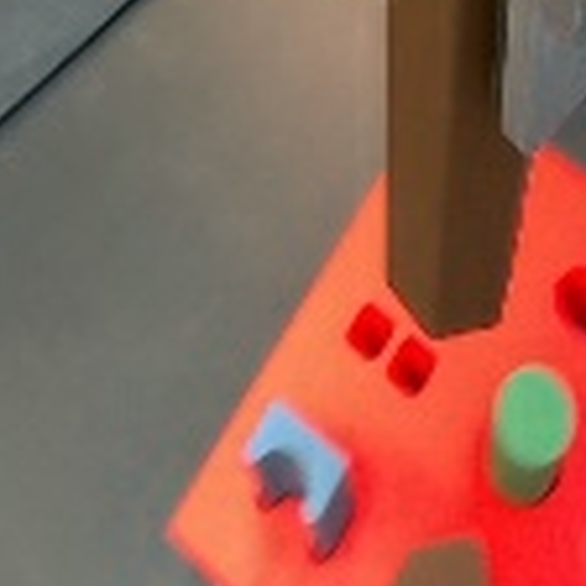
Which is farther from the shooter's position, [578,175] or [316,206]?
[316,206]

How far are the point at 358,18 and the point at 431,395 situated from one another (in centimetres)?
22.0

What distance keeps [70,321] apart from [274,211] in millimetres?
123

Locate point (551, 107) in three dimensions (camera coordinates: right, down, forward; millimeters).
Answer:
(42, -23, 129)

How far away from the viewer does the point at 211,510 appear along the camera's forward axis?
1.292 ft

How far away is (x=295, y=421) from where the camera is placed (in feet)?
1.143

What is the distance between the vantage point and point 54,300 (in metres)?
0.496

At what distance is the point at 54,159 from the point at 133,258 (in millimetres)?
77

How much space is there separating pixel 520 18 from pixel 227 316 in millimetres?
368

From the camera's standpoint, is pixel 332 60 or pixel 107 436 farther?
pixel 332 60

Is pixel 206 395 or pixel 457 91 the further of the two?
pixel 206 395

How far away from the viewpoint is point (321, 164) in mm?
499

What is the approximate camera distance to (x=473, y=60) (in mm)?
136

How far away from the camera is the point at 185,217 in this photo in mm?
501

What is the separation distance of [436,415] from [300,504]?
70 mm

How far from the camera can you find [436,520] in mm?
376

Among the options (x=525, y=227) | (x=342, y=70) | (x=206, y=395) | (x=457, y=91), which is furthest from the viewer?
(x=342, y=70)

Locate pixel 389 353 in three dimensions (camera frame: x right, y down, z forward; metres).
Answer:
(0.048, 0.022, 0.403)

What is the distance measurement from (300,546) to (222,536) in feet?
0.118

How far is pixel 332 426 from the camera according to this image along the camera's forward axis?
39.7cm

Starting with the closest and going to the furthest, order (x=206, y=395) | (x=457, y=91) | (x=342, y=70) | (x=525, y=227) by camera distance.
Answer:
(x=457, y=91), (x=525, y=227), (x=206, y=395), (x=342, y=70)

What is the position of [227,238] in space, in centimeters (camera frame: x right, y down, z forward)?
(-3.7, -2.5, 49.3)

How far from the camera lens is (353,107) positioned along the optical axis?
50.8 cm
